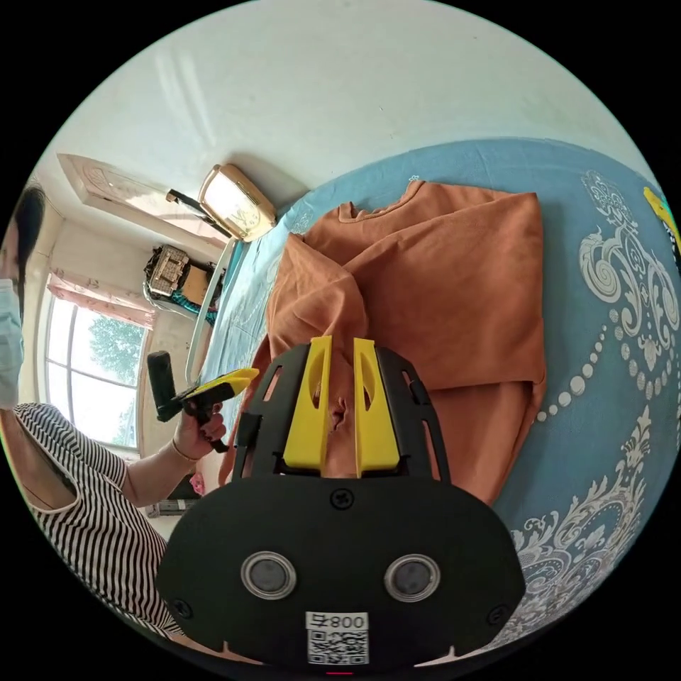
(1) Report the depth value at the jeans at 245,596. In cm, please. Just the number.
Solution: Jeans not visible.
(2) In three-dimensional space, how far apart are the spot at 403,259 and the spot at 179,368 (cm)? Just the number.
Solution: 400
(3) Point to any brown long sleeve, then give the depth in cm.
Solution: 454,284, 26 cm
